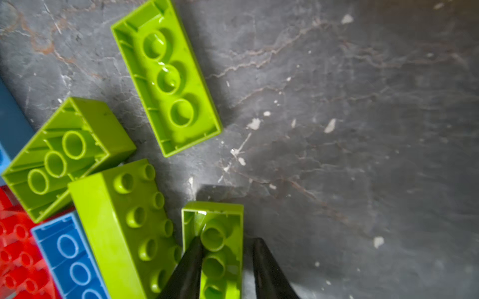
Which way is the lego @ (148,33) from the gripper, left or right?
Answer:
My answer: left.
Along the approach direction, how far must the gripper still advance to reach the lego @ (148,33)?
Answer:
3.4cm in the pointing direction.
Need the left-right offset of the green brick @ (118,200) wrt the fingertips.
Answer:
Close to 4.9cm to the left.
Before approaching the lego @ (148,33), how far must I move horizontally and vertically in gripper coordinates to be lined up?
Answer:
Move the gripper 3.8cm to the left and 9.8cm up.
